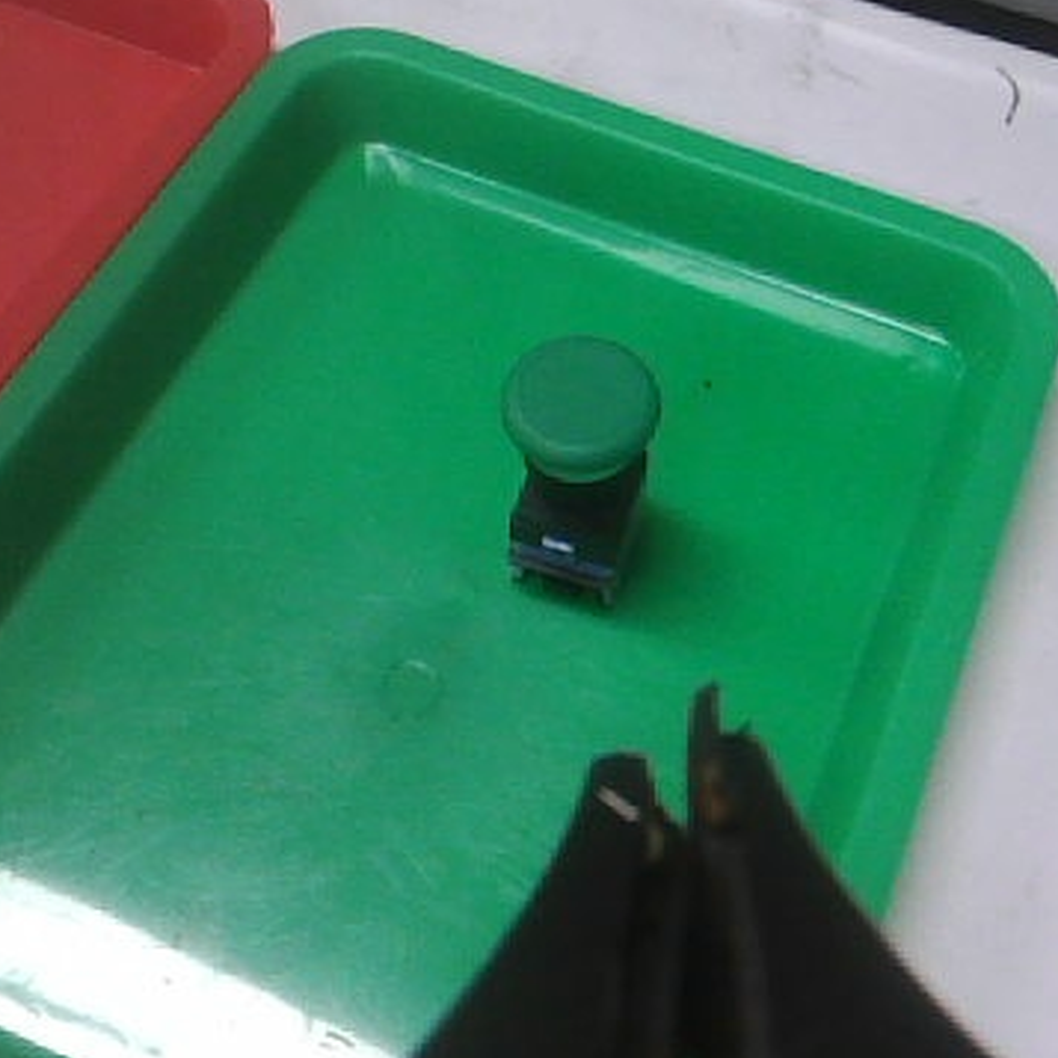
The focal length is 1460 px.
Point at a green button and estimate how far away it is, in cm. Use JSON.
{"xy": [582, 395], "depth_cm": 34.1}
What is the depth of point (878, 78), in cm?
51.8
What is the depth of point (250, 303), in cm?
44.7
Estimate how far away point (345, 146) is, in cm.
47.8
